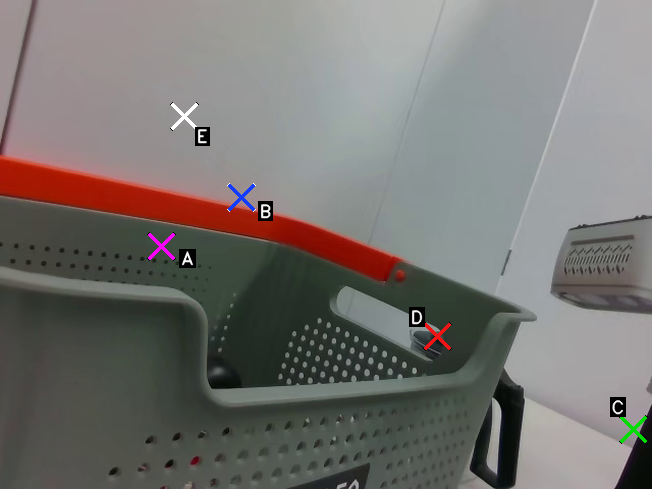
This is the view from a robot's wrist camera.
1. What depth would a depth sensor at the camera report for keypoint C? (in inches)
34.2 inches
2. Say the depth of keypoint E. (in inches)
18.5 inches
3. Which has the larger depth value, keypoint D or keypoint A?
Keypoint D
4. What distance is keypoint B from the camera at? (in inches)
21.0 inches
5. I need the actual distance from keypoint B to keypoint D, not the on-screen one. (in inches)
9.0 inches
